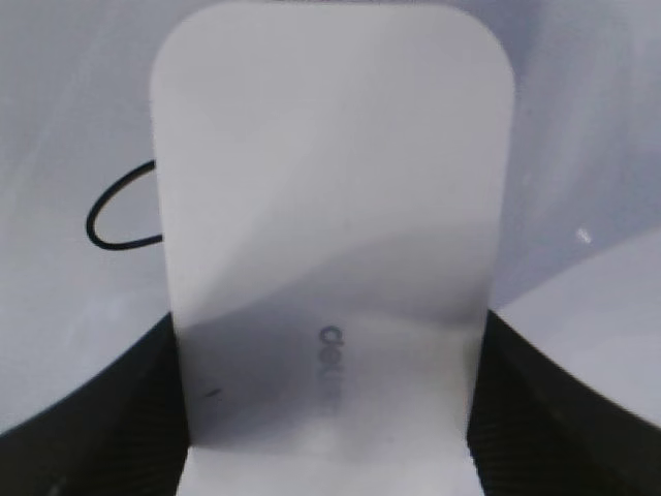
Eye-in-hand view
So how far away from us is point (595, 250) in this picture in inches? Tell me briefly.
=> Depth: 5.3 inches.
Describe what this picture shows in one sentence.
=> A close-up view shows a white object with rounded corners between two dark gripper fingers, with a thin black loop sticking out behind it over a pale, partly shadowed surface.
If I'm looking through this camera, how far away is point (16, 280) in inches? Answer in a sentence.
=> I'd say 5.5 inches.
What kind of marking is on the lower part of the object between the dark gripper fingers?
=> Faint grey lettering
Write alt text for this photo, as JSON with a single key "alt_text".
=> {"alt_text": "A pale, round-cornered object between two dark gripper fingers, above a light surface with a thin black loop."}
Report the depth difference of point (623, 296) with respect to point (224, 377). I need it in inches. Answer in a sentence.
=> It's 1.6 inches deeper.
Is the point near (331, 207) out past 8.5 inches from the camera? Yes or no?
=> no
